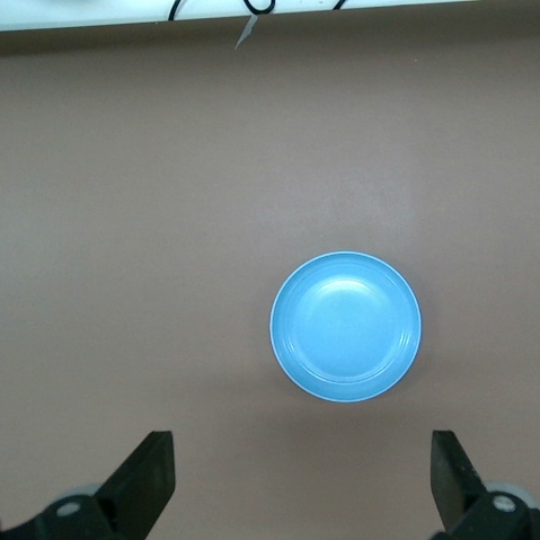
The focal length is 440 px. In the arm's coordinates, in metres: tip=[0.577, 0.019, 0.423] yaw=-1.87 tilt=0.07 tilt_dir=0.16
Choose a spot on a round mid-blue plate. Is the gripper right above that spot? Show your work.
Round mid-blue plate: at (346, 315)
Where the gripper would land: (334, 312)
Offset right in the picture ≈ 0.017 m
Offset up in the picture ≈ -0.003 m
Picture right, in the arm's axes = (cos(yaw), sin(yaw)) = (cos(-1.87), sin(-1.87)) = (-0.295, -0.956)
Picture up, in the arm's axes = (-sin(yaw), cos(yaw)) = (0.956, -0.295)
Move = offset right × picture right + offset up × picture up = 0.017 × (-0.295, -0.956) + (-0.003) × (0.956, -0.295) = (-0.008, -0.015) m
Goal = tip + move = (0.577, 0.019) + (-0.008, -0.015) = (0.569, 0.004) m
Length of the move = √((-0.008)² + (-0.015)²) = 0.017 m
Lined up (within 0.02 m)? 0.017 < 0.02, so yes
